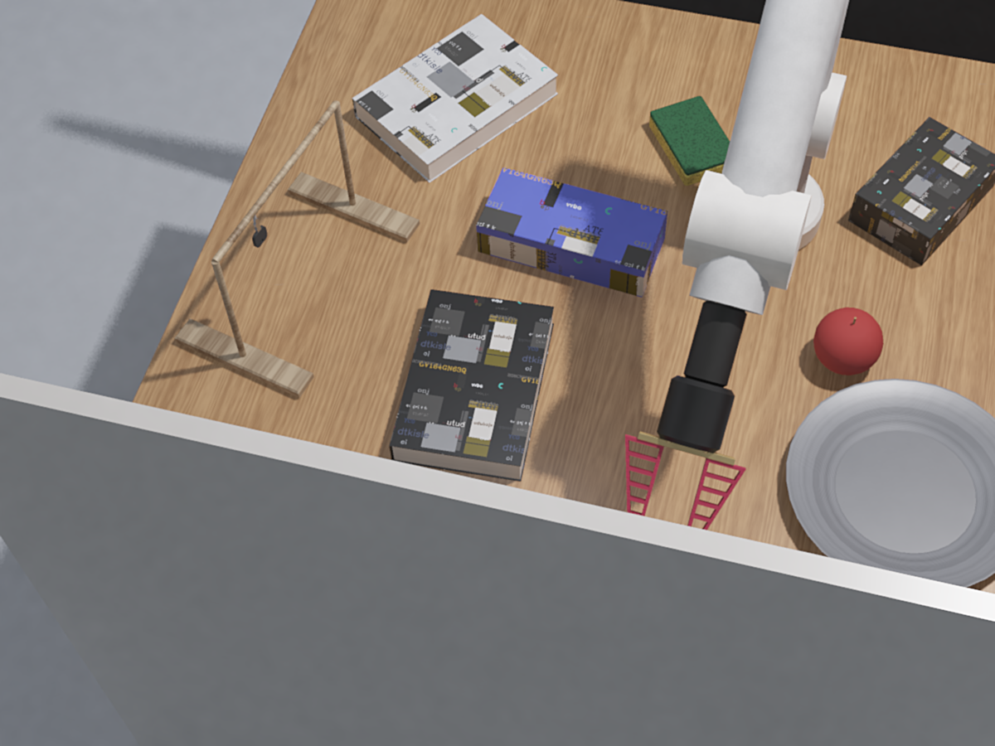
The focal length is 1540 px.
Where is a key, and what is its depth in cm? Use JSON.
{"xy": [259, 234], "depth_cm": 158.8}
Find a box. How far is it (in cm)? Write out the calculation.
Pixel: (924, 191)
Edges: (880, 239), (970, 139)
Size in pixels = √((970 − 880)² + (239 − 139)²) = 135 px
Actual size ≈ 15.9 cm
Distance = focal length × actual size ÷ size in pixels = 1540 × 15.9 ÷ 135 = 181.4 cm
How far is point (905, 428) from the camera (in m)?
1.61
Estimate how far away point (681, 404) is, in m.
1.38
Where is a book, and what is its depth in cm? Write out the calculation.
Pixel: (473, 385)
Edges: (409, 370), (538, 397)
Size in pixels = √((538 − 409)² + (397 − 370)²) = 132 px
Actual size ≈ 14.0 cm
Distance = focal length × actual size ÷ size in pixels = 1540 × 14.0 ÷ 132 = 163.3 cm
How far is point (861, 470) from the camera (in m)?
1.59
